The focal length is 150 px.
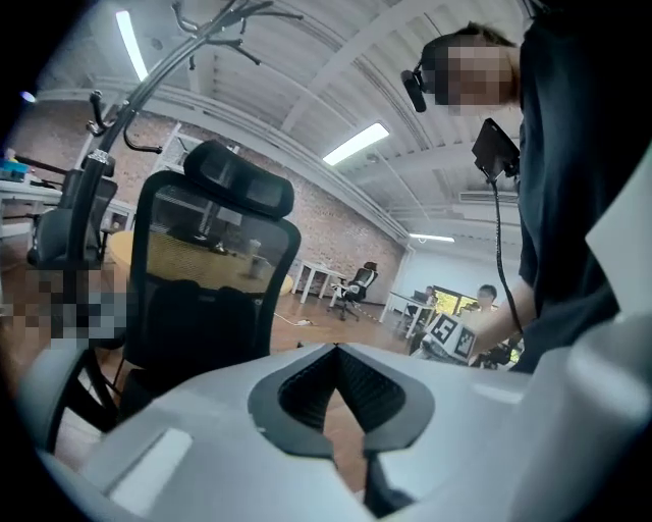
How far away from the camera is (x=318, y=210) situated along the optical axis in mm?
3156

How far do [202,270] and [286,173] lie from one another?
2912 mm

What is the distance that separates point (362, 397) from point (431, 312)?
4.203 m

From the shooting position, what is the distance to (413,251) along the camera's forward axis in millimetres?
4729

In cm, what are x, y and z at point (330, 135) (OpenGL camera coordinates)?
(-1.1, 211.0, -208.5)

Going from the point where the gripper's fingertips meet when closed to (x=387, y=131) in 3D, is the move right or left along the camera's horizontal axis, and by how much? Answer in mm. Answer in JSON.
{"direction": "right", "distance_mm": 561}

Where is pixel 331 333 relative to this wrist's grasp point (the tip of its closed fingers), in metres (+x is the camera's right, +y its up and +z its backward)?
(-0.003, -0.916, -1.895)

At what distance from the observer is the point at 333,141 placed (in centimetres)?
220.2

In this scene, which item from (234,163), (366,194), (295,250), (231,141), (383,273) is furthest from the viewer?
(383,273)

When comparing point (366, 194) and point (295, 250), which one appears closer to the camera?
point (295, 250)

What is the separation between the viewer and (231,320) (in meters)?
0.401

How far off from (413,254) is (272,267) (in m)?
5.177

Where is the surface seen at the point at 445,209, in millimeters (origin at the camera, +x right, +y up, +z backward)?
(2318, 1099, -2597)

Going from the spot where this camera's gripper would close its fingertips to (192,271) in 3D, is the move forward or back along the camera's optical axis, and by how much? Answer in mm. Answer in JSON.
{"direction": "forward", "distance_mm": 215}

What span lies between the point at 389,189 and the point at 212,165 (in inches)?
132.10

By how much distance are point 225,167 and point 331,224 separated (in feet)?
10.282

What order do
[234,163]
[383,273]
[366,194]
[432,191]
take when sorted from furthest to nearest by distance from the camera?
[383,273], [366,194], [432,191], [234,163]

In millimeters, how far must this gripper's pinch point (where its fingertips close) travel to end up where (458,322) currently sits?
264

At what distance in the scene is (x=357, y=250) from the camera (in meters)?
3.993

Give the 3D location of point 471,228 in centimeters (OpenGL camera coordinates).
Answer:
(340.7, 84.9, -292.8)

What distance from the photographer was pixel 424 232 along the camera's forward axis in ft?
14.242

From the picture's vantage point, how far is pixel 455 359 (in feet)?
0.681

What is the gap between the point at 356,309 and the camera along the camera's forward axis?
3.557 metres

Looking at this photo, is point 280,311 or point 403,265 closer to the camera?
point 280,311

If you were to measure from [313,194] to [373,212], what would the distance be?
1.658 meters

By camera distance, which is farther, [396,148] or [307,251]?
[307,251]

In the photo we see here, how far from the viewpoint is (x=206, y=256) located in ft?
1.162
